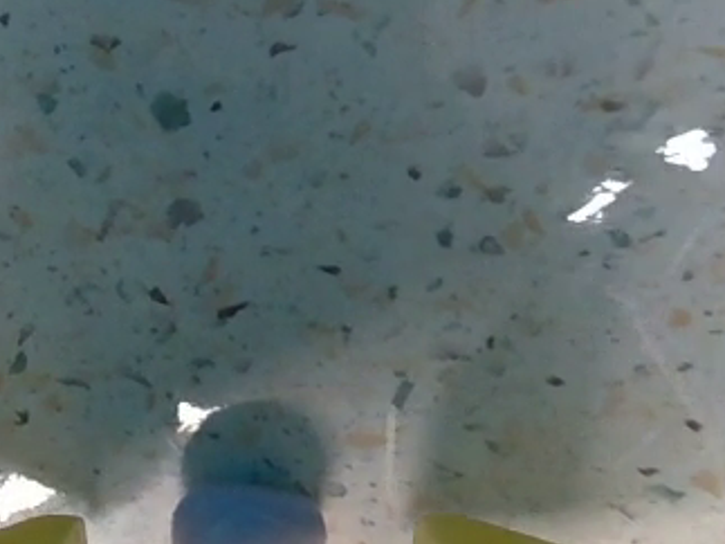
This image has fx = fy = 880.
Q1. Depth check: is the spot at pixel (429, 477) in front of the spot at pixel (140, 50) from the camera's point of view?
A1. No.

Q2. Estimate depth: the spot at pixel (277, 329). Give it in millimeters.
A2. As far as I can tell, the spot at pixel (277, 329) is 91 mm from the camera.

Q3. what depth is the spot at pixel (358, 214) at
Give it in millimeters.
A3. In this image, the depth of the spot at pixel (358, 214) is roughly 87 mm.

